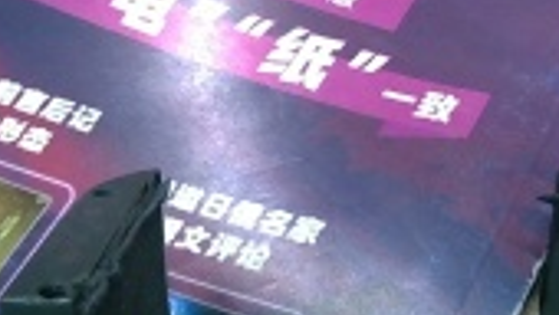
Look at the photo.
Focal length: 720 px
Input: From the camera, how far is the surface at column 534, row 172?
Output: 11.1 cm
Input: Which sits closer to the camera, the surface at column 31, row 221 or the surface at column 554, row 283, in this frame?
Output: the surface at column 554, row 283
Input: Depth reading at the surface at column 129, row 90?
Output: 13.8 cm
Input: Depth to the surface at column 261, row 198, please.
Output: 11.9 cm
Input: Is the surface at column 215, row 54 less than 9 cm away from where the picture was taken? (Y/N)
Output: N
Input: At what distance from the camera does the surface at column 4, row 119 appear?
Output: 13.8 cm
